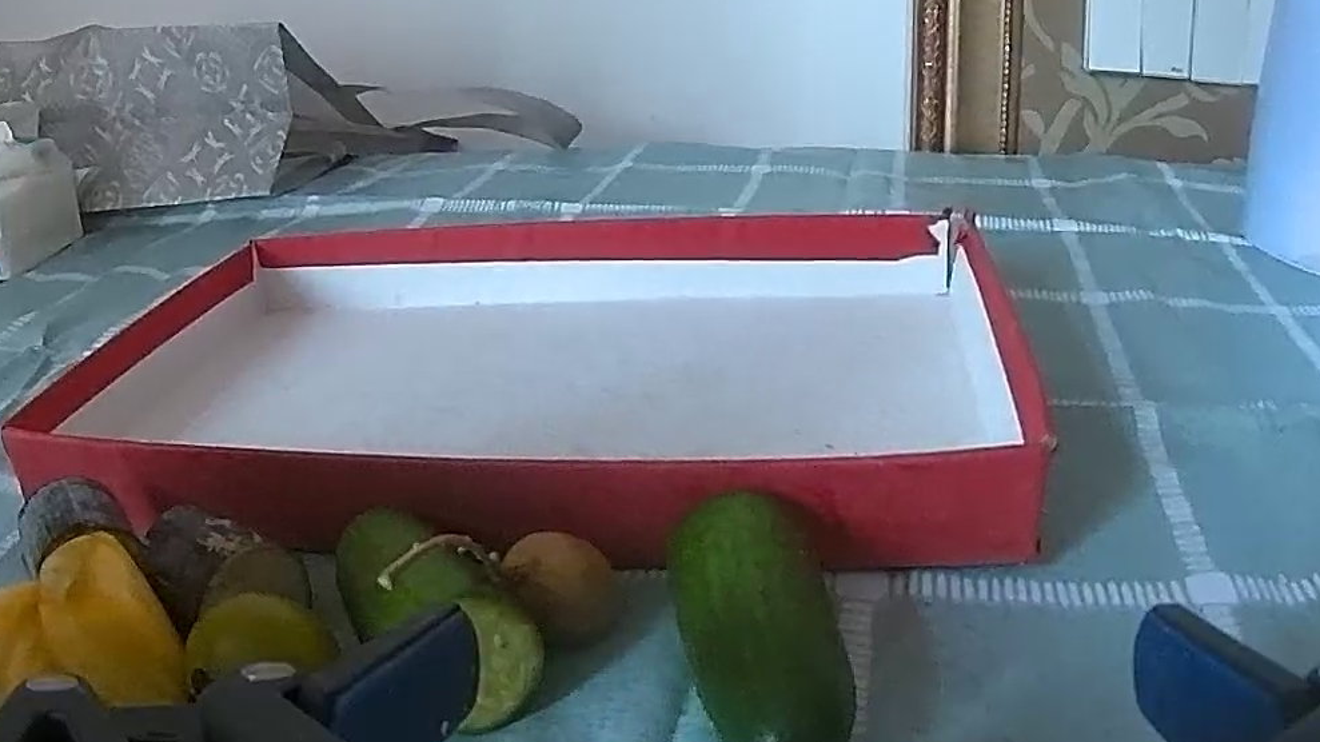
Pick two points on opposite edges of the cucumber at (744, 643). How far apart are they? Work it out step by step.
True span ≈ 3.1 cm
Endpoints: (688, 659), (836, 618)
Span in pixels = √((836 - 688)² + (659 - 618)²) = 154 px
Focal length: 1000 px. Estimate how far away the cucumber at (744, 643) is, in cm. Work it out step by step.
Depth = focal length × true span / span in pixels = 1000 × 3.1 / 154 = 20.1 cm
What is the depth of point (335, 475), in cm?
23.8
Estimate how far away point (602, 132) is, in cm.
87.2
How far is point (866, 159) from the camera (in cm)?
67.6
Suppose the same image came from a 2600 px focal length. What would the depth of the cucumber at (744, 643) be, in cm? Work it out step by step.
Depth = focal length × true span / span in pixels = 2600 × 3.1 / 154 = 52.3 cm
